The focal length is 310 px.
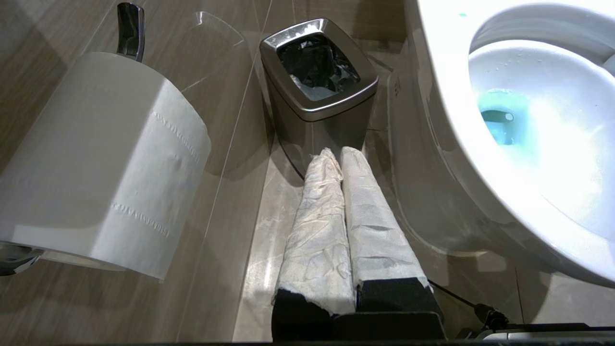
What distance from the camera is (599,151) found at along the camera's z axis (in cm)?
49.5

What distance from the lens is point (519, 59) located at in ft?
1.773

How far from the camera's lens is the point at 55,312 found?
0.729 feet

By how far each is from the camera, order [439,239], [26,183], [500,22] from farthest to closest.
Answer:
[439,239]
[500,22]
[26,183]

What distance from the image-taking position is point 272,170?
0.840 meters

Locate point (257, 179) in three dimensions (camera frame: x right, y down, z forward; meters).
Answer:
(-0.125, 0.006, 0.746)

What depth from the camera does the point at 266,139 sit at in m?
0.810

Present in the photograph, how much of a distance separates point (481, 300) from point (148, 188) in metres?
0.744

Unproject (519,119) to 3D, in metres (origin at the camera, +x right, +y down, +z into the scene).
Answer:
(0.409, -0.113, 0.602)

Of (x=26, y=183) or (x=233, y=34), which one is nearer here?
(x=26, y=183)

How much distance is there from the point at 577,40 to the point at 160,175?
659 millimetres

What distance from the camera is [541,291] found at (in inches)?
26.87

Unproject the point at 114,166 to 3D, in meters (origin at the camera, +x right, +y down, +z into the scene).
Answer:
(-0.092, -0.005, 0.145)

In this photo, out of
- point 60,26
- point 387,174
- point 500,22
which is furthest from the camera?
point 387,174

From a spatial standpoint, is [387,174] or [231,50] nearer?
[231,50]

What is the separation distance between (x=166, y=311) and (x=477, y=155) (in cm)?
42.0

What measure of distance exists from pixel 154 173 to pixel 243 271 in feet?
1.890

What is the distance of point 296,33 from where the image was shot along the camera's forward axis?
653 mm

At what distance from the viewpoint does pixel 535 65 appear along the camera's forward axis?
0.543 meters

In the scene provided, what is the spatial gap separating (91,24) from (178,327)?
36.8 cm

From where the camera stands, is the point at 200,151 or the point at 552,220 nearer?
the point at 200,151

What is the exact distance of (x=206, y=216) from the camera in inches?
18.48

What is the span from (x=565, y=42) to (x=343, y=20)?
64.4 centimetres
